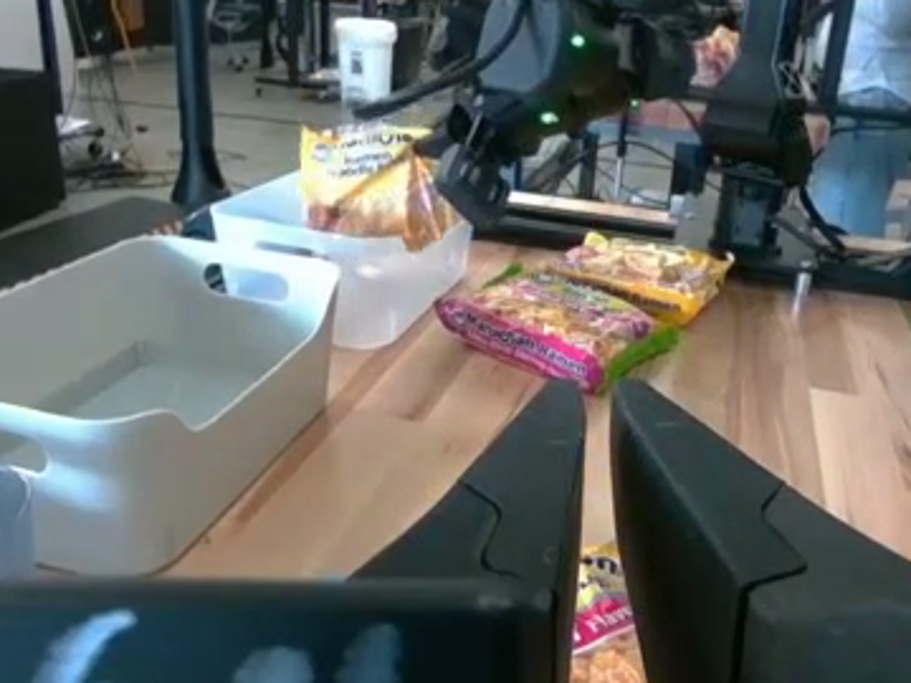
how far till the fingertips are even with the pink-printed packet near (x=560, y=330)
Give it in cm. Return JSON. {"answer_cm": 39.1}
